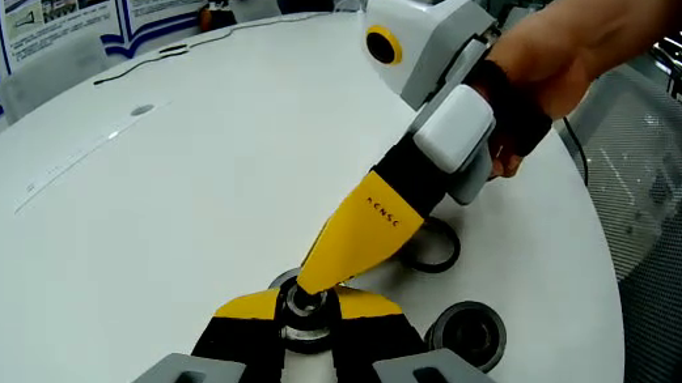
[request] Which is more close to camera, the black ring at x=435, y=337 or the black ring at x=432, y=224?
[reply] black ring at x=435, y=337
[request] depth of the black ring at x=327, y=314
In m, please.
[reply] 0.110
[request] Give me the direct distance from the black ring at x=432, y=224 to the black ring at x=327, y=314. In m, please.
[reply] 0.106
